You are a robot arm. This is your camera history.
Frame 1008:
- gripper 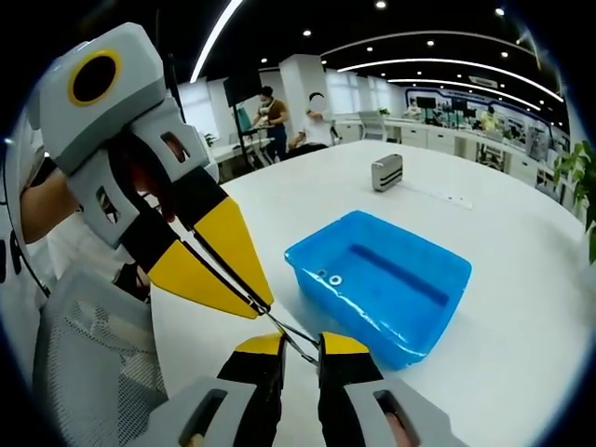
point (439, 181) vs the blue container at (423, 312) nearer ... the blue container at (423, 312)
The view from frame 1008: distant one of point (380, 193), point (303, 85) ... point (303, 85)
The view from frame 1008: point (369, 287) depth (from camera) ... 22cm
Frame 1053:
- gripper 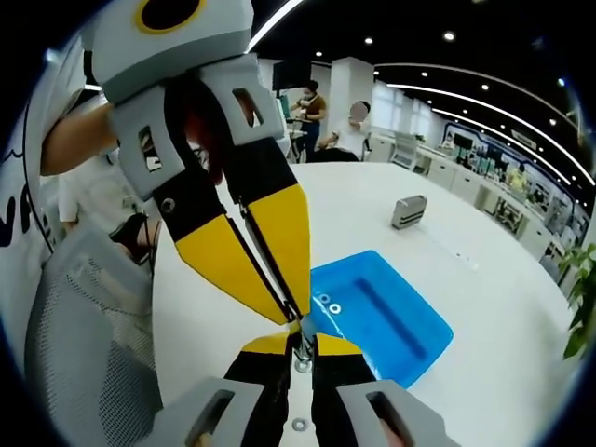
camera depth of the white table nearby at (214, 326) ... 21cm
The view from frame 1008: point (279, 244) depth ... 33cm
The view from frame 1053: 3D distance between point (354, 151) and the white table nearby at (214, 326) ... 236cm
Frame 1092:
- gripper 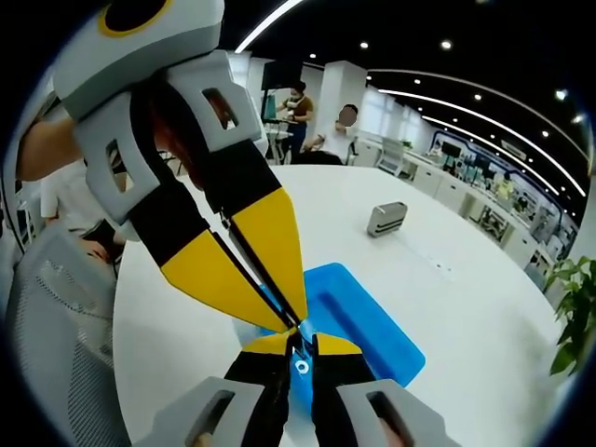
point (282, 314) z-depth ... 7cm
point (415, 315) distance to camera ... 25cm
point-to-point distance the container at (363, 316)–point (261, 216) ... 21cm
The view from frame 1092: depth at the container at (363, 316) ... 22cm
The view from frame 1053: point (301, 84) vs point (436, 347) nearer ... point (436, 347)
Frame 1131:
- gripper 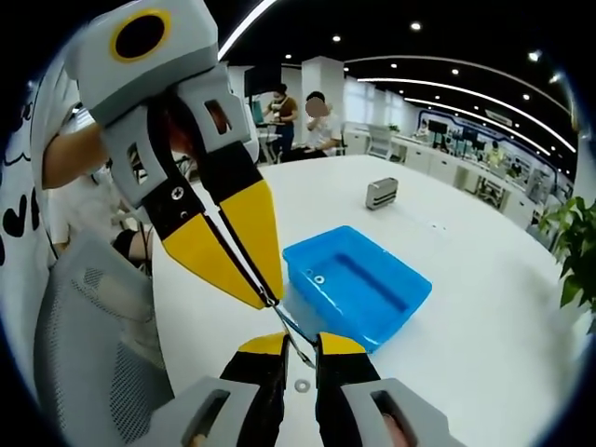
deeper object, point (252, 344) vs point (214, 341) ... point (214, 341)
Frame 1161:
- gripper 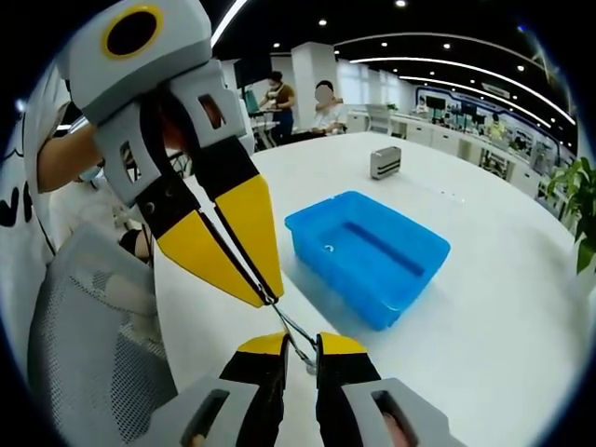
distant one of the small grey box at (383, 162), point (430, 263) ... the small grey box at (383, 162)
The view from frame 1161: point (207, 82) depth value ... 7cm
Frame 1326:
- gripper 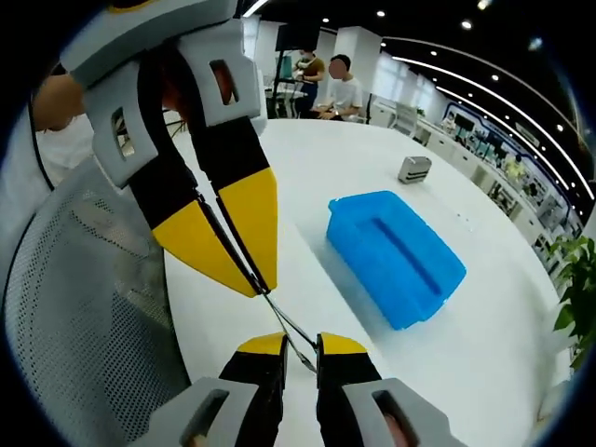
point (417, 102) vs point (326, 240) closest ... point (326, 240)
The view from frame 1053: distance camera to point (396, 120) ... 413cm
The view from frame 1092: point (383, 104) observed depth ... 398cm
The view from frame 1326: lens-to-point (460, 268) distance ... 19cm
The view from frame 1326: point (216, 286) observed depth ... 20cm
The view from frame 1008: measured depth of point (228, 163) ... 215cm
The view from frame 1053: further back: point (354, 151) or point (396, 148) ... point (396, 148)
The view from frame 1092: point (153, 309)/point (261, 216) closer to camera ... point (261, 216)
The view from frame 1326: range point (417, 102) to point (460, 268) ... 618cm
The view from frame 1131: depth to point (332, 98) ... 302cm
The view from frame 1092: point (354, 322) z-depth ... 23cm
